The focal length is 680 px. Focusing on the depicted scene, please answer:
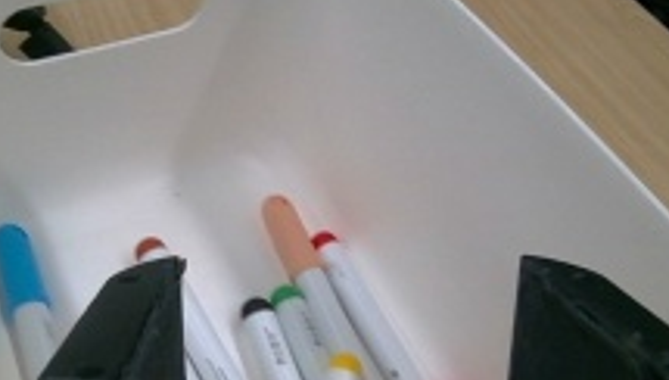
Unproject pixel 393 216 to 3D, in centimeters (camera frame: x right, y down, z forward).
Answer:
(2.5, 1.2, 29.8)

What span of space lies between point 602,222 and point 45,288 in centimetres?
21.4

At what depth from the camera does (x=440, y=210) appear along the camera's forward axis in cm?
26.9

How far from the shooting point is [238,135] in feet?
1.106

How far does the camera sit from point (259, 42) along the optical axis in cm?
30.6

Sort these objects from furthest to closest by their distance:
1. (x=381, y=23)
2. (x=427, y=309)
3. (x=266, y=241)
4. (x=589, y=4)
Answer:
1. (x=589, y=4)
2. (x=266, y=241)
3. (x=427, y=309)
4. (x=381, y=23)

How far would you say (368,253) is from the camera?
0.315 m

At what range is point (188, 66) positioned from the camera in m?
0.304

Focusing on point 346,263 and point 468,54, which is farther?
point 346,263

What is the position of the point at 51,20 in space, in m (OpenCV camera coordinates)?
(-0.169, -0.100, 0.402)

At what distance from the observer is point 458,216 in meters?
0.261

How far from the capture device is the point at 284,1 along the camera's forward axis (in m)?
0.293

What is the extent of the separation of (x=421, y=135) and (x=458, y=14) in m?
0.052

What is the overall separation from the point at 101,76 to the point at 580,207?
19.2cm

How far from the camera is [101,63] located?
27.5cm

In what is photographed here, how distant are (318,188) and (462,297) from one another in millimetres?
93

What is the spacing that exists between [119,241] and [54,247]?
29 mm

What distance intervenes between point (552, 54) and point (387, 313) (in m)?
0.259

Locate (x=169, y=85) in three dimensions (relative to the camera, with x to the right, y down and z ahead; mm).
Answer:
(-74, -46, 305)

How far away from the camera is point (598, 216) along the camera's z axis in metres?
0.206

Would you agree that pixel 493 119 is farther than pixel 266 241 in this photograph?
No

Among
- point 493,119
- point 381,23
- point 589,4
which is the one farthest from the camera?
point 589,4

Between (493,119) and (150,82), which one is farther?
(150,82)
